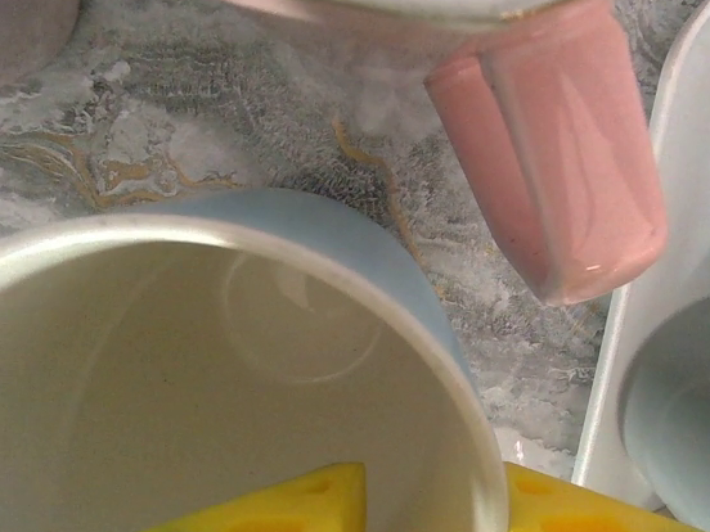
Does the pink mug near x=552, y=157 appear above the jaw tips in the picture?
yes
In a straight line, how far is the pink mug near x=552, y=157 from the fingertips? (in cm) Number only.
6.4
